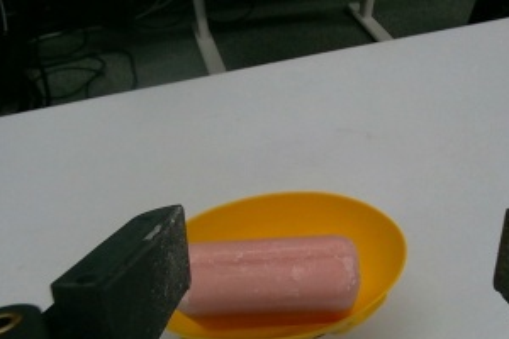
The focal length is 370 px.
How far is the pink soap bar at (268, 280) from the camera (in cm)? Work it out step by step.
True size ≈ 2.9 cm
Endpoints: (267, 239), (269, 312)
Size in pixels = √((269 - 267)² + (312 - 239)²) = 73 px
Depth = focal length × true size / size in pixels = 370 × 2.9 / 73 = 14.7 cm
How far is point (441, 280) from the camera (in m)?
0.233
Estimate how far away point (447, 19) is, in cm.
175.7
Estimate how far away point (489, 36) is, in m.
0.416
